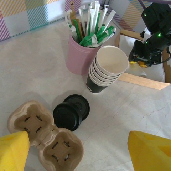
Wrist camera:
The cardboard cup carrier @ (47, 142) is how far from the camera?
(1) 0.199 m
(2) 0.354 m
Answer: 2
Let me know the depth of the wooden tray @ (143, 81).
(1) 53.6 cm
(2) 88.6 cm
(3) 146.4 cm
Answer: 1
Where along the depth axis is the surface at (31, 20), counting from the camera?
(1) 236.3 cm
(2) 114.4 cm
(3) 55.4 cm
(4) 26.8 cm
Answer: 3
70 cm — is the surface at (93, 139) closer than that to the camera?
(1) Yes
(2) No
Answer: 1
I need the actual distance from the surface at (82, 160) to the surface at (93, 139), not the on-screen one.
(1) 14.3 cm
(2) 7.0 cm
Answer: 2
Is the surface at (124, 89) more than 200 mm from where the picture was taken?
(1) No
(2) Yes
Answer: 2
